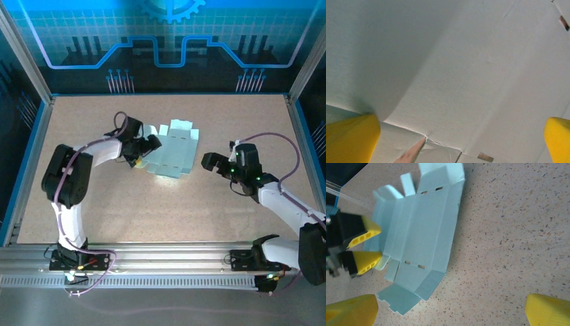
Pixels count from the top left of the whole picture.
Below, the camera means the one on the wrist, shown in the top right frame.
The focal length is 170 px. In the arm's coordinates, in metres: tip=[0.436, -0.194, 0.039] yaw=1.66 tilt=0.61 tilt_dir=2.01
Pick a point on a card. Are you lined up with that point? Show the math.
Card: pixel (462, 55)
Spot straight below the gripper: (439, 104)
Gap right in the picture ≈ 0.019 m
Gap up in the picture ≈ 0.031 m
Picture right, in the arm's axes = (cos(yaw), sin(yaw)) = (cos(1.66), sin(1.66)) = (-0.089, 0.996)
Picture up, in the arm's axes = (-sin(yaw), cos(yaw)) = (-0.996, -0.089)
Move = gap right × picture right + gap up × picture up = 0.019 × (-0.089, 0.996) + 0.031 × (-0.996, -0.089) = (-0.033, 0.016) m
Target = tip + move = (0.436, -0.194) + (-0.033, 0.016) = (0.403, -0.178) m
Distance to move = √((-0.033)² + 0.016²) = 0.037 m
Lined up (within 0.02 m)? 0.037 ≥ 0.02, so no
